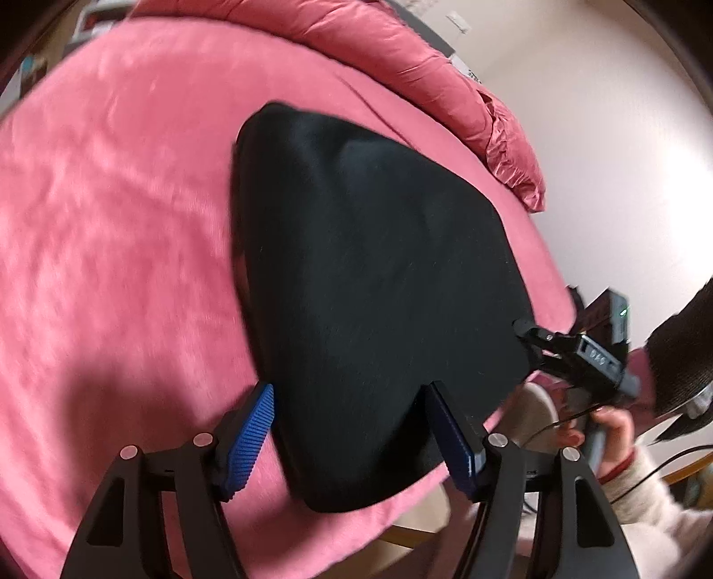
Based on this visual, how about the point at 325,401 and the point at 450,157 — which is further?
the point at 450,157

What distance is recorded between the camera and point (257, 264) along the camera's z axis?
0.129 m

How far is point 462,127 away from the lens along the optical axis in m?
0.693

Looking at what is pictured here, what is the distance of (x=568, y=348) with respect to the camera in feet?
0.587

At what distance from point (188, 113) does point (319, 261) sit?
19.6 centimetres

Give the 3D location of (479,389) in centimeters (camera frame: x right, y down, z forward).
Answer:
(8.7, 5.3, 16.7)

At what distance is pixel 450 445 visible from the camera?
0.086 m

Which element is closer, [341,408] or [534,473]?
[534,473]

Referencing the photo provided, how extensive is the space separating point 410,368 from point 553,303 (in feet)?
2.545

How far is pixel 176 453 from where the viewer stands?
0.220 feet

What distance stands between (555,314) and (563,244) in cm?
123.0

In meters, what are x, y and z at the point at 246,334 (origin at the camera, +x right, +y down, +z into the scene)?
(-0.057, 0.013, 0.142)

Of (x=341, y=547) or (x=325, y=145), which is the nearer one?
(x=341, y=547)

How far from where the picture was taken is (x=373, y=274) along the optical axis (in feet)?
0.485

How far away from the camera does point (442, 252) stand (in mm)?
187

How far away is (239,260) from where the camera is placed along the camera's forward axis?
15.5 centimetres

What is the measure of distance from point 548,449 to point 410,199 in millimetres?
299

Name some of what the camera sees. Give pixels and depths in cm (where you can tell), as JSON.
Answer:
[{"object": "rolled pink duvet", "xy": [446, 76]}, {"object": "black pants", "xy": [366, 285], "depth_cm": 14.3}, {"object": "pink bed cover", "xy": [116, 232]}]
